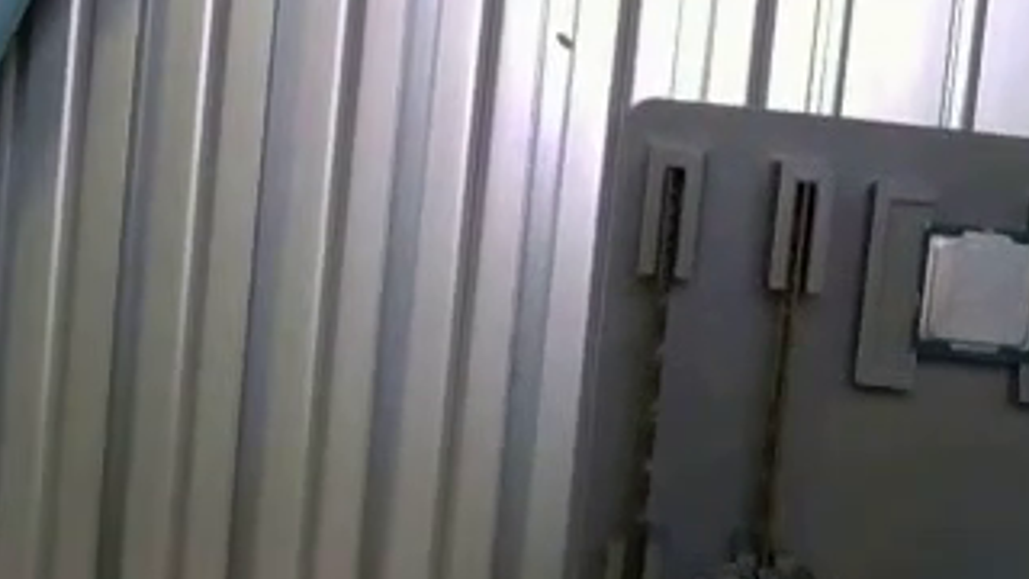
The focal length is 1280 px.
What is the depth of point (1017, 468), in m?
0.37
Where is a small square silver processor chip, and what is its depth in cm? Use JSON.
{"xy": [985, 275], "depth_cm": 35.6}
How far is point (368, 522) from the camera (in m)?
0.38
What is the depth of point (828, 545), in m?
0.37
